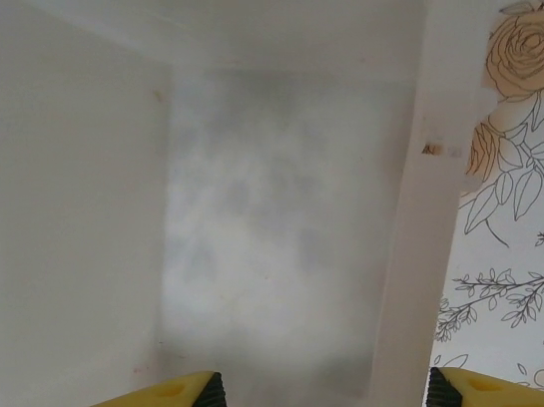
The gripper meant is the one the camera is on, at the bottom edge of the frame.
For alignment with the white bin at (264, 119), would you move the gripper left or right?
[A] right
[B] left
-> [B]
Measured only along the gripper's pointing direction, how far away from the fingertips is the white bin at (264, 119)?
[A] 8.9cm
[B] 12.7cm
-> [A]
